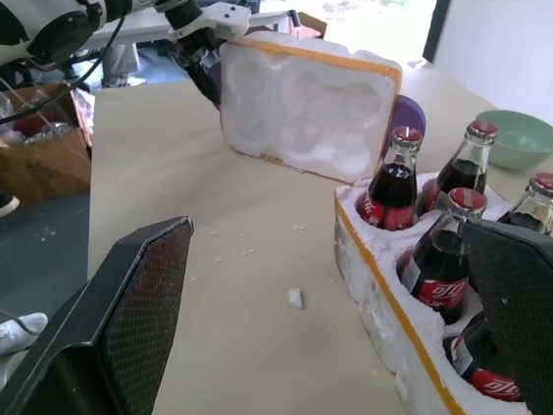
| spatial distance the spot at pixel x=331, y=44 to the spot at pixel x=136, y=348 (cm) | 51.9 |
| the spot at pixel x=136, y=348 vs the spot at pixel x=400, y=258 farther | spot at pixel x=400, y=258 |
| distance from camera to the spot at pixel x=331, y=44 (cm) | 51.4 |
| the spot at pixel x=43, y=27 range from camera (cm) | 33.6 |
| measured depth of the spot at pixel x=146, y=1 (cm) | 42.5 |
